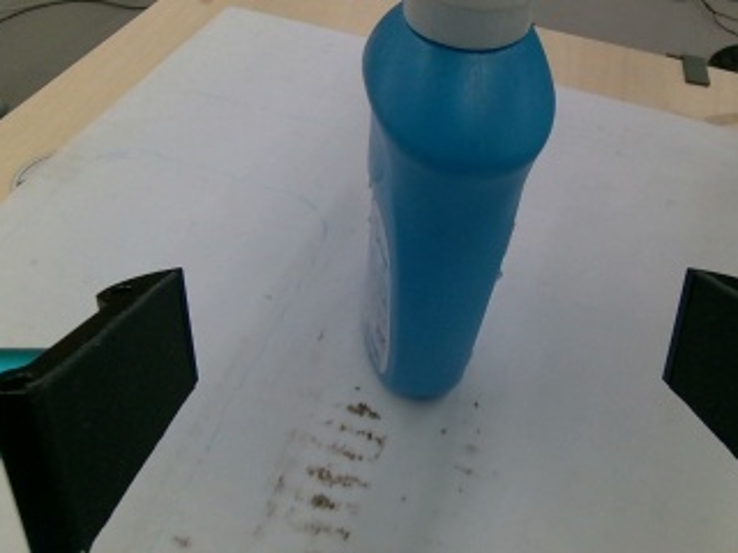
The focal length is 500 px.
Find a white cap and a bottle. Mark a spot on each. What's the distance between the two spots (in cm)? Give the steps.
White cap: pixel (464, 24), depth: about 11.6 cm
Bottle: pixel (455, 63), depth: about 12.1 cm
Difference across the image: about 0.7 cm
Depth difference = 12.1 - 11.6 = 0.5 cm
Total distance = sqrt(difference across the image^2 + depth difference^2) = sqrt(0.7^2 + 0.5^2) = 0.9 cm
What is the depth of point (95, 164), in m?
0.334
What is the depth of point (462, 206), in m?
0.140
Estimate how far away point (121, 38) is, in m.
0.444
